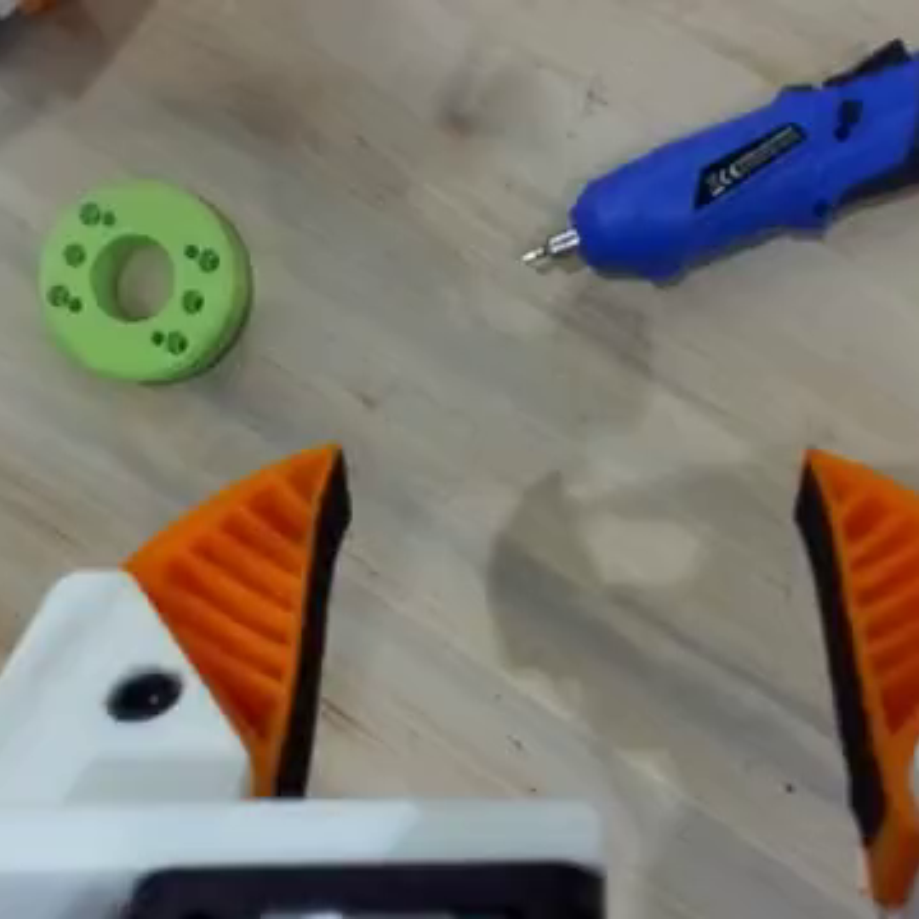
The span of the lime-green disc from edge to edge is 0.093 m.
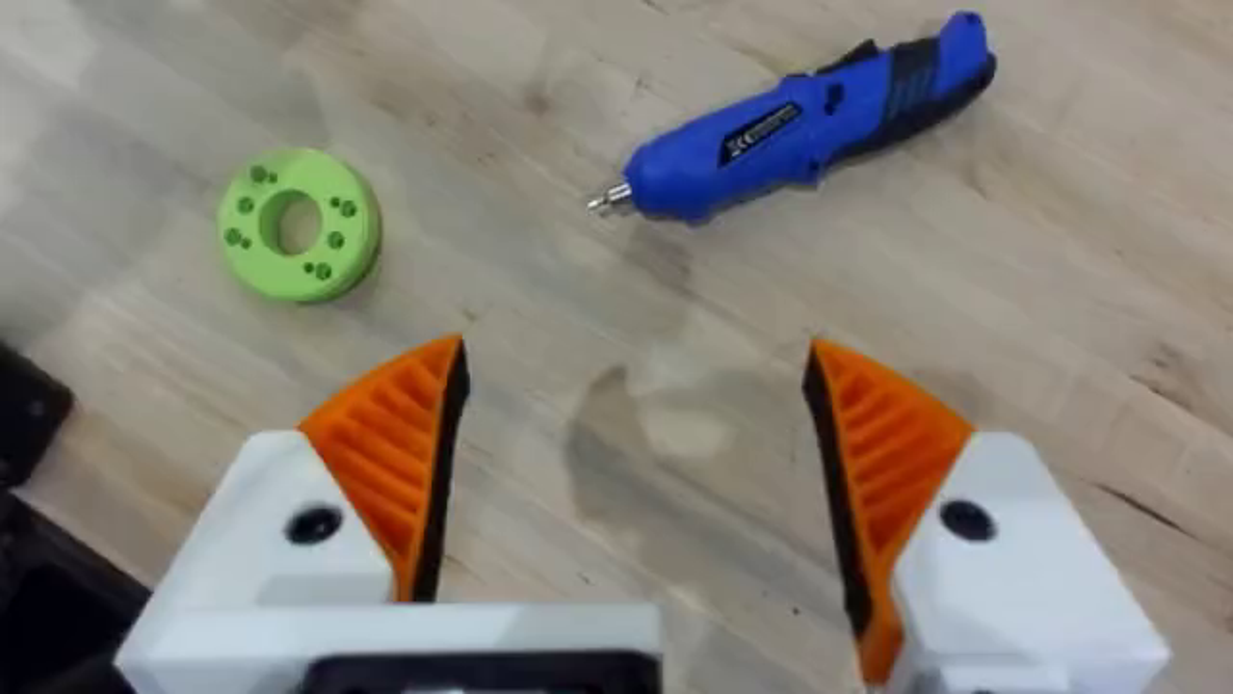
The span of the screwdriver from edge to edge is 0.053 m.
